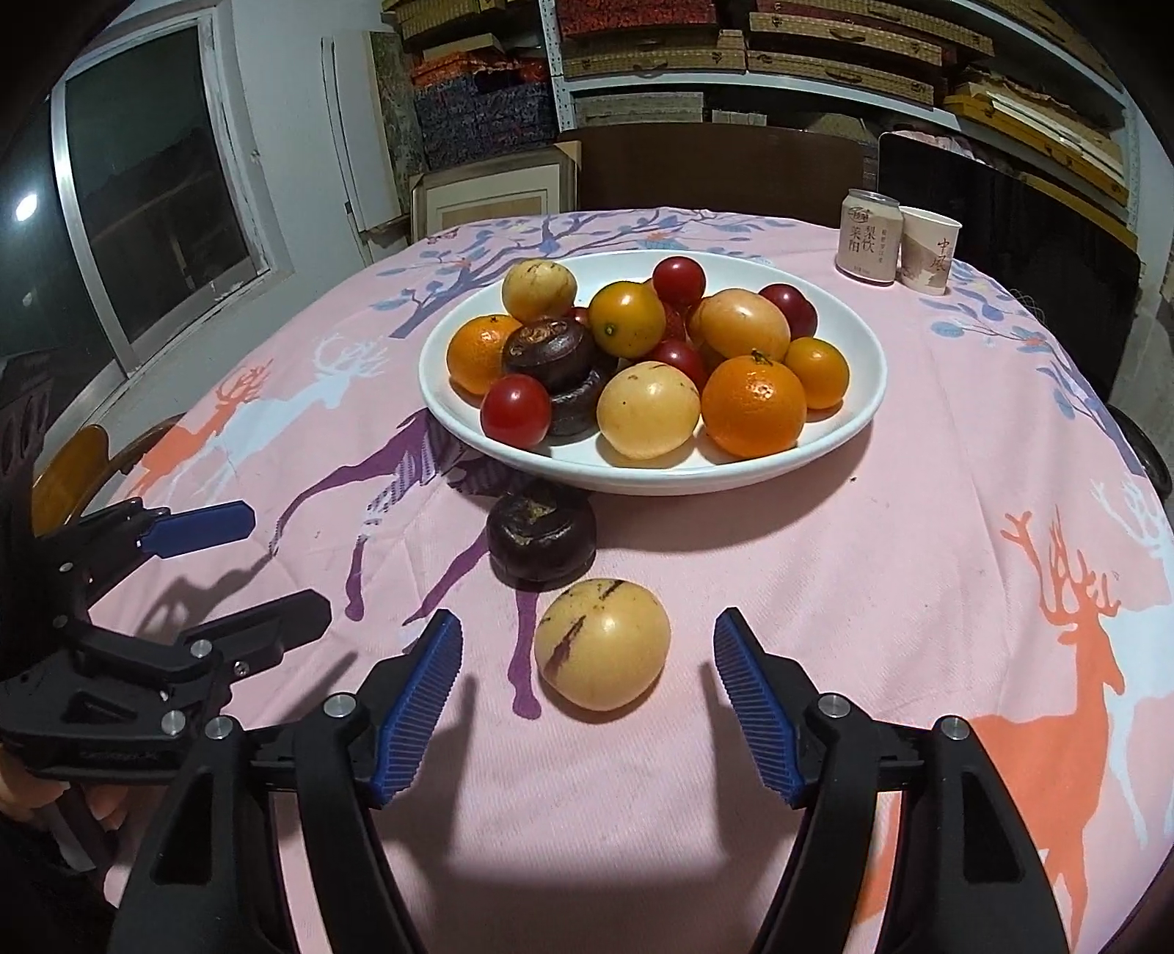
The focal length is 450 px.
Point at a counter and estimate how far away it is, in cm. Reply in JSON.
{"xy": [881, 588], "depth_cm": 14.1}
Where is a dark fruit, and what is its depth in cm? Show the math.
Location: (541, 541)
Endpoints: (488, 543), (595, 525)
Span in the image = √((595 − 488)² + (543 − 525)²) = 109 px
Physical span ≈ 3.9 cm
Depth = focal length × physical span / span in the image = 450 × 3.9 / 109 = 16.1 cm
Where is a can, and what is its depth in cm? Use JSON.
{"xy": [870, 235], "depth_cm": 31.1}
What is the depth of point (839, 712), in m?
0.069
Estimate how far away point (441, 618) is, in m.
0.110
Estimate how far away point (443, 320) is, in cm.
25.3
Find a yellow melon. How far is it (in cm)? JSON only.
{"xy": [602, 643], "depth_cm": 11.7}
